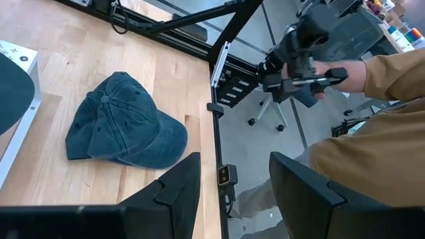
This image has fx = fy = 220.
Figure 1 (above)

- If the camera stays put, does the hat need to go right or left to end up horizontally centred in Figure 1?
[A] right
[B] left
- A
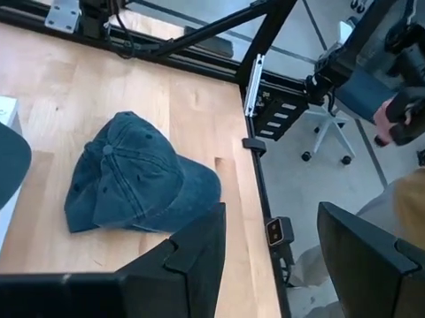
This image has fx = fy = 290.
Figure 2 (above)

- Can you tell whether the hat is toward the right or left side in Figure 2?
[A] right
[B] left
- B
